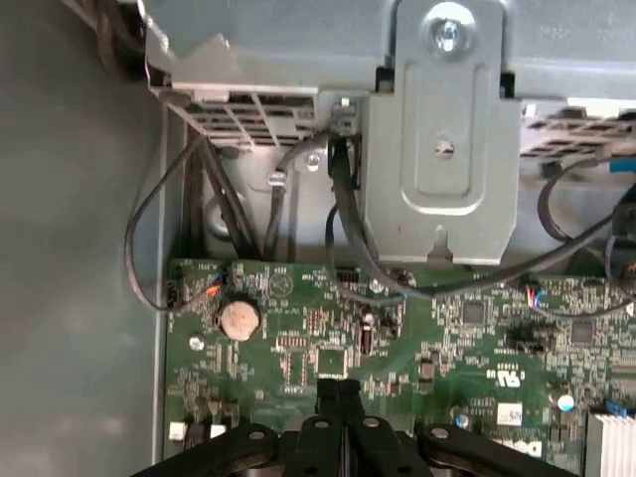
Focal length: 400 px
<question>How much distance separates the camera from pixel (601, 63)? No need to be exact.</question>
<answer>Pixel (601, 63) sits about 12 centimeters away.</answer>
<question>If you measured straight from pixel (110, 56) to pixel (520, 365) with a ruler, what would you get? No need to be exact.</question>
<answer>About 23 centimeters, straight-line.</answer>
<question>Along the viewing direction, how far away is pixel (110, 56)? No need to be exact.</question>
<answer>It's 14 centimeters away.</answer>
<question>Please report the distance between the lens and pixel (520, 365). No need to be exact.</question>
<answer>Its depth is about 21 centimeters.</answer>
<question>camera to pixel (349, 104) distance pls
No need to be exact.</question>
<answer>About 13 centimeters.</answer>
